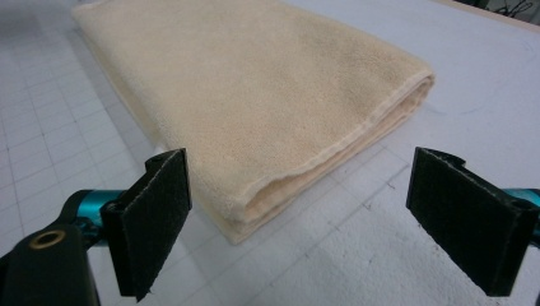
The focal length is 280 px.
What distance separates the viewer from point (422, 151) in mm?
92

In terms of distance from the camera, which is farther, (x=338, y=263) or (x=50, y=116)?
(x=50, y=116)

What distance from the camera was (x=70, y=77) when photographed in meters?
0.263

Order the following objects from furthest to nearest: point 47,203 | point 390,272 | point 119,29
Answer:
point 119,29 → point 47,203 → point 390,272

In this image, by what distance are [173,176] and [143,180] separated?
1.3cm

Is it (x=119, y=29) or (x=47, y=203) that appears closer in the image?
(x=47, y=203)

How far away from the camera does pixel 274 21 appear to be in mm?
260

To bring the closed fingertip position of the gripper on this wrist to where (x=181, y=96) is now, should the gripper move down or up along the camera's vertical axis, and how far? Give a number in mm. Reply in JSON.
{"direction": "up", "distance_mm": 49}

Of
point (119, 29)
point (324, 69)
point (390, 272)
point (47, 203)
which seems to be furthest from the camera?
point (119, 29)

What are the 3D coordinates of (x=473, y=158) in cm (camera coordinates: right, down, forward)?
(14.0, 0.3, 18.8)

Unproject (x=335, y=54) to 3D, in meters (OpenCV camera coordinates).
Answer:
(0.052, -0.078, 0.217)

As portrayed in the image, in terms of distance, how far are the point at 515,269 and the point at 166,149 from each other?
179 mm

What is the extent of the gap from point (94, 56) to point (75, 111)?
0.091 metres

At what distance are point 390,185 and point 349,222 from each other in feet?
0.131

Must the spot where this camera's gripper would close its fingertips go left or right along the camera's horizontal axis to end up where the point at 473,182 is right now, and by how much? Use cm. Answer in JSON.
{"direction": "right", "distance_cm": 4.5}

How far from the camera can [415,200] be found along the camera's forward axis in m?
0.096

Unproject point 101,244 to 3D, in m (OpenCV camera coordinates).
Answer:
(-0.042, 0.022, 0.068)

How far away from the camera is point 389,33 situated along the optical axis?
0.304 m

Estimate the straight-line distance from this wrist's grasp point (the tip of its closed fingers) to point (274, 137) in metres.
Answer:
0.062

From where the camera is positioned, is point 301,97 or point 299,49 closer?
point 301,97

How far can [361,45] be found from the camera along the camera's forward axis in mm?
211

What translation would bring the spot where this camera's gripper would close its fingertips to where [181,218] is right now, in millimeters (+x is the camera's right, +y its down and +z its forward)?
(-38, 13, -21)

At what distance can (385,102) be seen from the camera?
0.180 metres

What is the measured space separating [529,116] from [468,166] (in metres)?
0.084

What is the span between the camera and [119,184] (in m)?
0.179

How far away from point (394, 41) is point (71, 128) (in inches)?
12.39

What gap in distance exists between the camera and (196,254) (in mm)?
149
